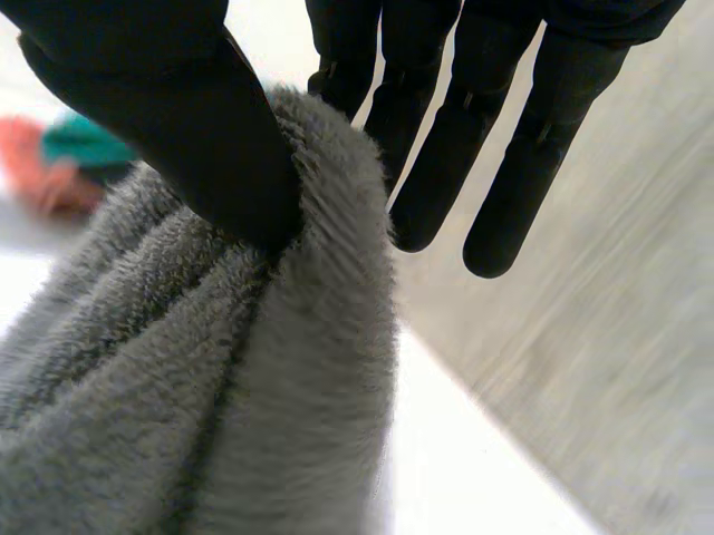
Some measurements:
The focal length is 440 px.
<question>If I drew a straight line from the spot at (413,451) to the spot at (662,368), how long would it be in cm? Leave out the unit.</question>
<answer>29.5</answer>
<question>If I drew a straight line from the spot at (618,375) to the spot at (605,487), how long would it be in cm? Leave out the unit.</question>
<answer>12.7</answer>
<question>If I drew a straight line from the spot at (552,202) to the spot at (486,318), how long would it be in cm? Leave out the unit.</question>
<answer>17.6</answer>
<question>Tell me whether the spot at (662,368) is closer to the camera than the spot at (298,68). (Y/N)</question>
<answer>Y.</answer>
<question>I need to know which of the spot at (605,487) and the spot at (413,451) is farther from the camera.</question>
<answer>spot at (605,487)</answer>
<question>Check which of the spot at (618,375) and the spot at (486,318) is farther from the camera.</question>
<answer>spot at (486,318)</answer>
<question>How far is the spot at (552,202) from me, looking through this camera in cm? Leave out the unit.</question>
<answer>57.3</answer>
